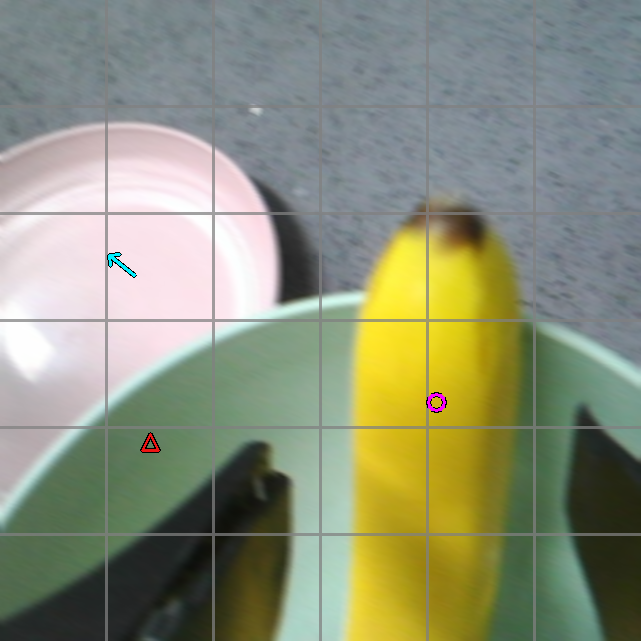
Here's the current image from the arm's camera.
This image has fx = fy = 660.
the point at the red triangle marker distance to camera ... 19 centimetres
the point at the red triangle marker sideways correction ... left by 8 centimetres
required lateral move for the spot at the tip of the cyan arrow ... left
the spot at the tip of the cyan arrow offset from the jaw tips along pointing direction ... 20 centimetres
